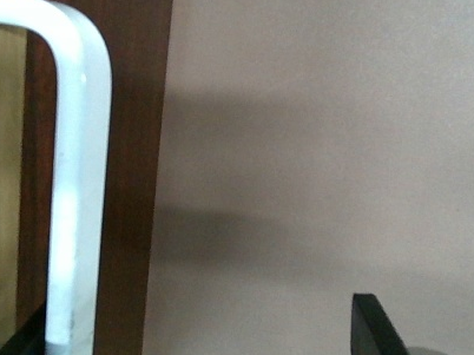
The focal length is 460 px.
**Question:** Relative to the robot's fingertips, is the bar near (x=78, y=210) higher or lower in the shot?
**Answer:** higher

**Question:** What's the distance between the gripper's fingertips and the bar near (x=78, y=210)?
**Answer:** around 73 millimeters

